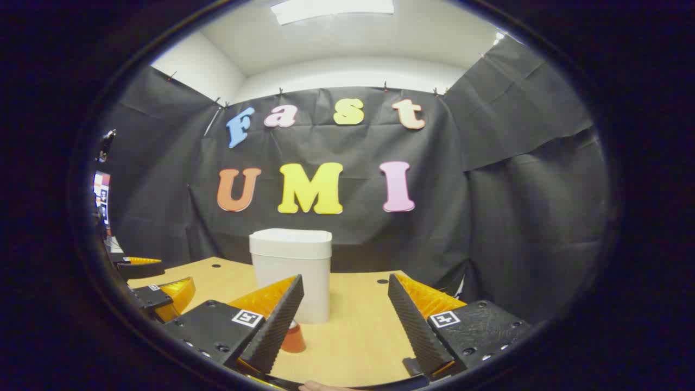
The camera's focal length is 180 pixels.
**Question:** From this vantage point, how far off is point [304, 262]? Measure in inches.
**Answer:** 13.9 inches, roughly.

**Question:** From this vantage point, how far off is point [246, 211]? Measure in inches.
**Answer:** 33.8 inches, roughly.

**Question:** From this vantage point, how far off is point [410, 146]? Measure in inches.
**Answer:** 35.1 inches, roughly.

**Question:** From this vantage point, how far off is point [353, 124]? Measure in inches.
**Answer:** 37.9 inches, roughly.

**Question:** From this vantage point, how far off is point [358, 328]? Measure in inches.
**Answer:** 13.9 inches, roughly.

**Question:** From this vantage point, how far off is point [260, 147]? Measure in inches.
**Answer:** 36.5 inches, roughly.

